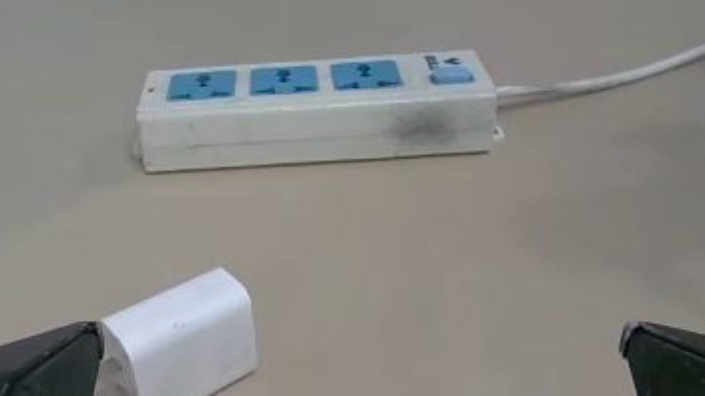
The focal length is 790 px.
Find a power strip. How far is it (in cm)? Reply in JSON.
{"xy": [410, 105], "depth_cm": 38.6}
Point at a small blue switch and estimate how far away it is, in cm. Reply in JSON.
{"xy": [446, 75], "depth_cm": 39.8}
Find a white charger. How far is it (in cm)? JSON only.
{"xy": [177, 346], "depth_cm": 26.3}
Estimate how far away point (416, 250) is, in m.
0.348
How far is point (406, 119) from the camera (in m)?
0.391
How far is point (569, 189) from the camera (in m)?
0.377
